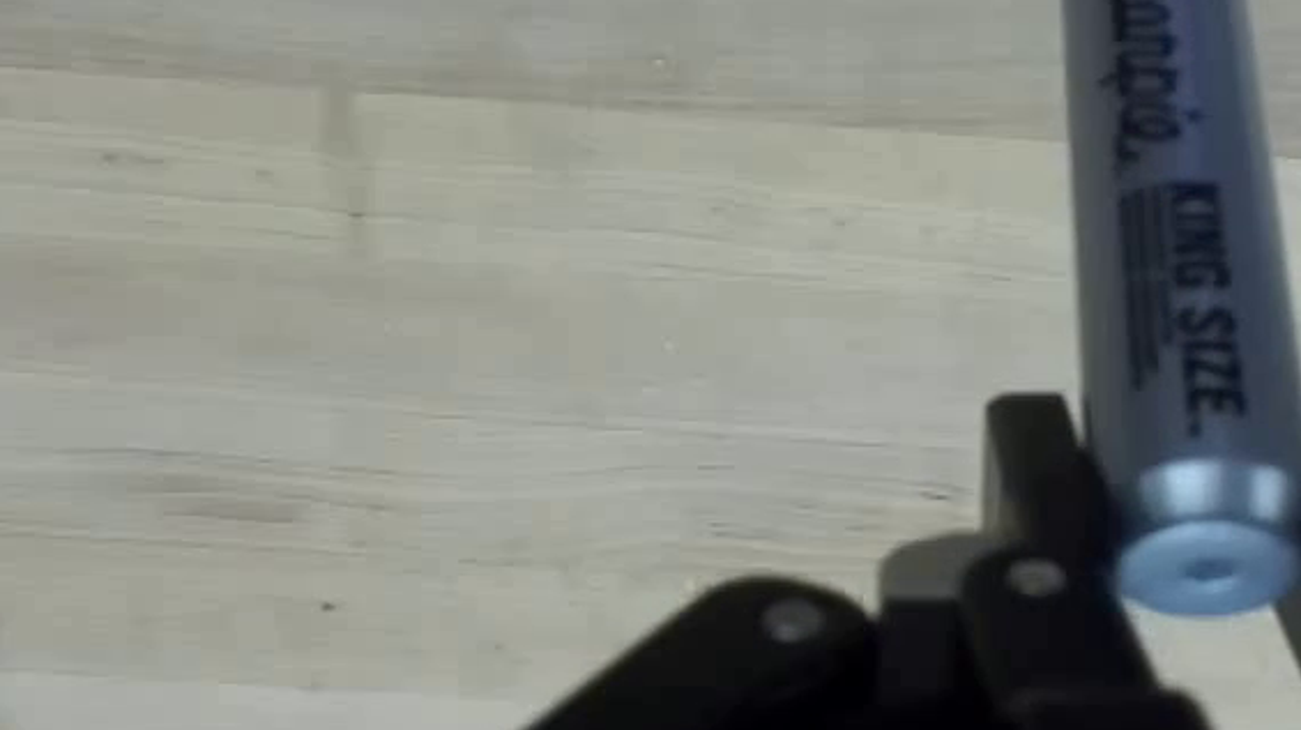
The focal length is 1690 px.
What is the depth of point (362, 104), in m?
0.407
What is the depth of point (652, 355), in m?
0.432
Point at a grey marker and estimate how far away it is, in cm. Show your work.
Location: (1187, 298)
Edges: (1070, 133), (1260, 108)
Apparent size = √((1260 - 1070)² + (133 - 108)²) = 192 px
Physical size ≈ 1.9 cm
Distance from the camera = focal length · physical size / apparent size = 1690 · 1.9 / 192 = 16.7 cm
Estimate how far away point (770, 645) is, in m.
0.116
